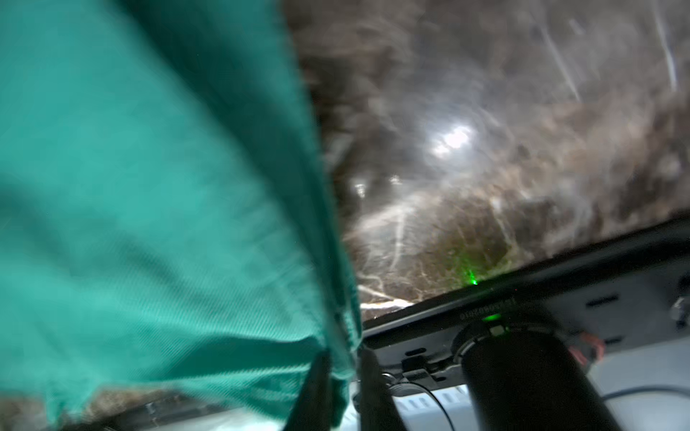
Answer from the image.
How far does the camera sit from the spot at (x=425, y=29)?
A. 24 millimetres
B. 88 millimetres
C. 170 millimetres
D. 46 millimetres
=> B. 88 millimetres
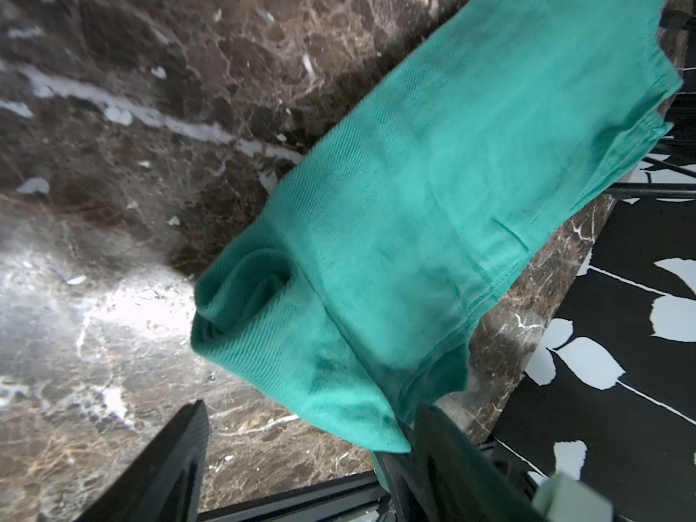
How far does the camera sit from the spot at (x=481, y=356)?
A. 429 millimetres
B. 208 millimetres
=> A. 429 millimetres
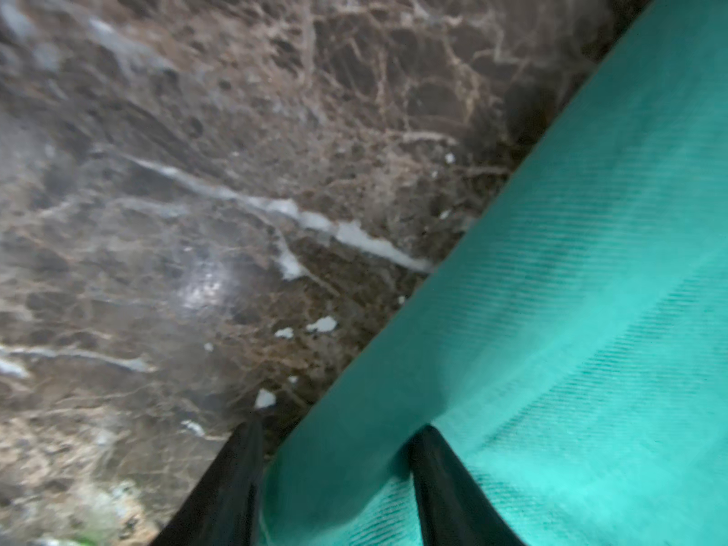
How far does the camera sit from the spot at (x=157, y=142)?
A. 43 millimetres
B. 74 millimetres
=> B. 74 millimetres
